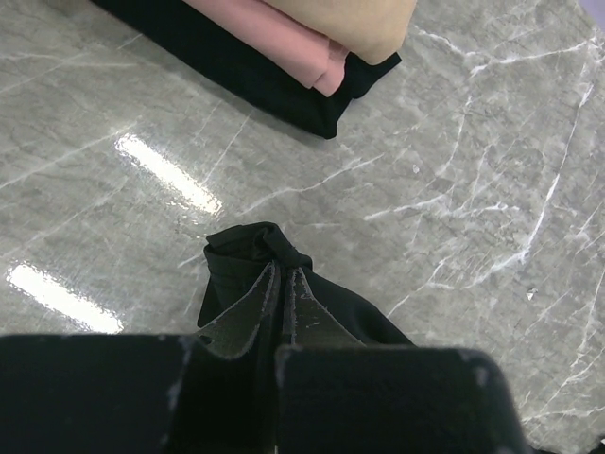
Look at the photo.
depth from camera for point [46, 232]
Round it. 9 inches
I'd like the distance from the camera to point [188, 191]. Round it. 10 inches
Please compare point [18, 324] and point [362, 197] and say which is nearer to the camera. point [18, 324]
Please tell me the depth of point [18, 148] as seen from the camera. Round it. 9 inches
distance from camera to point [172, 203]? Round it. 10 inches
